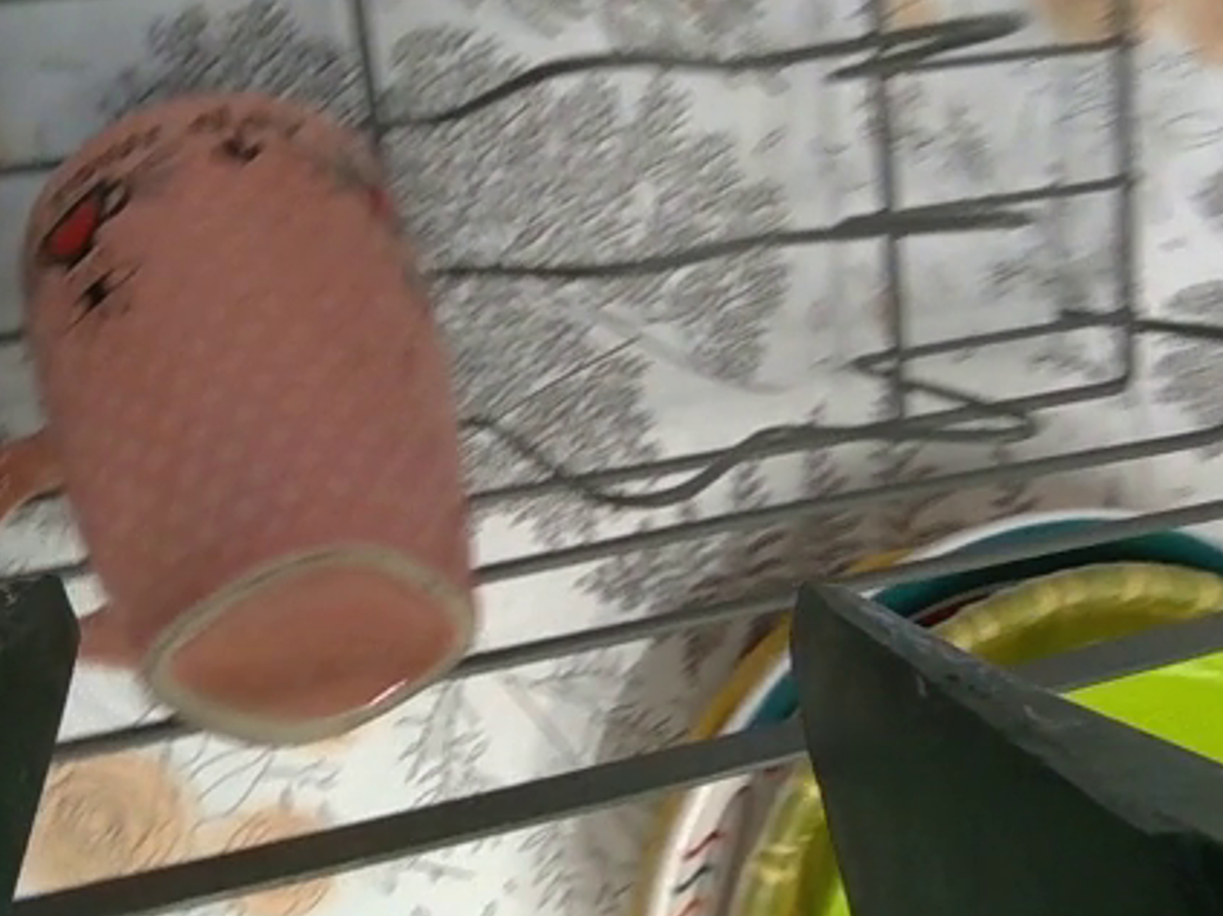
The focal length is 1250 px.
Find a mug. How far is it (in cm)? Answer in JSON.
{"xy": [241, 365], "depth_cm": 16.3}
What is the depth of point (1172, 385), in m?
0.316
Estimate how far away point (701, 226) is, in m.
0.280
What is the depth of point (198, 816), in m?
0.275
